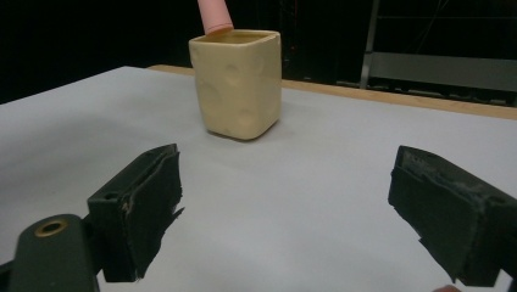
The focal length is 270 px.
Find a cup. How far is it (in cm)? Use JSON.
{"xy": [235, 61], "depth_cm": 25.7}
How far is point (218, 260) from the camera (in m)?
0.18
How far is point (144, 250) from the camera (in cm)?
7.2
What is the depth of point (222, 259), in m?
0.18
